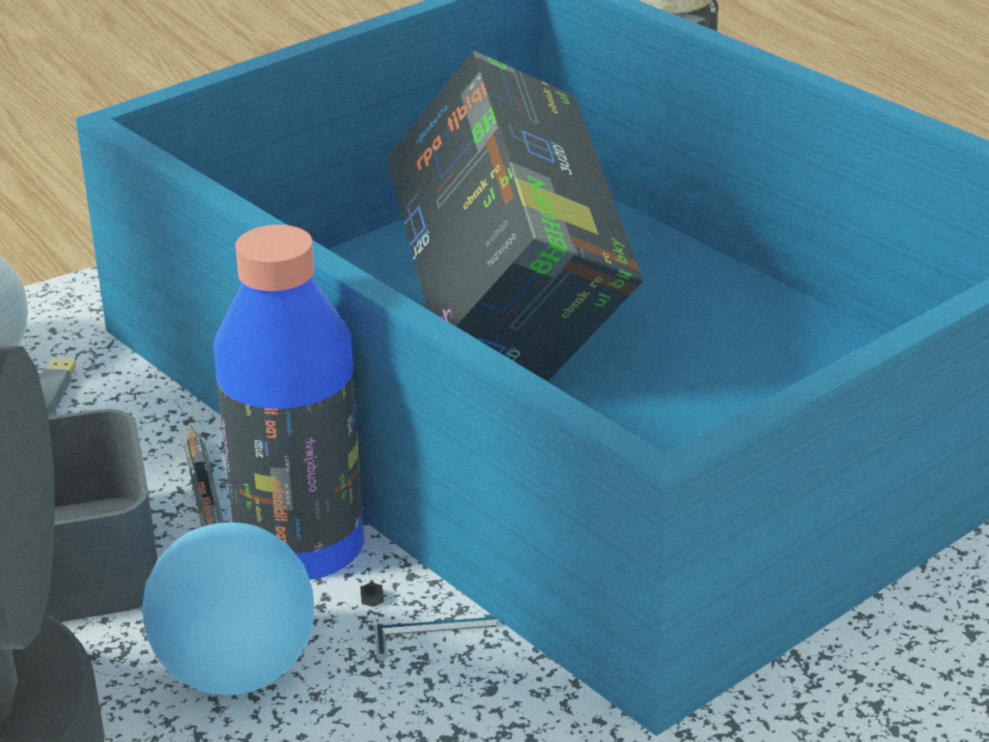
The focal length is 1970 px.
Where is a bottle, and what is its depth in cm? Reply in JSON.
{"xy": [290, 404], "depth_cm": 78.9}
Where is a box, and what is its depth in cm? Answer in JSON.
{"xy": [512, 215], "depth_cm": 88.9}
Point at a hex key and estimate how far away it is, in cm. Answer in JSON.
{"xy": [426, 627], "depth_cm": 80.6}
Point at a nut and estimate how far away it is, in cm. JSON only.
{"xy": [372, 594], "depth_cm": 82.9}
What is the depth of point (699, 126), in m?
1.04
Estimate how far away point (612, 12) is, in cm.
106.0
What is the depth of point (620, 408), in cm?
93.9
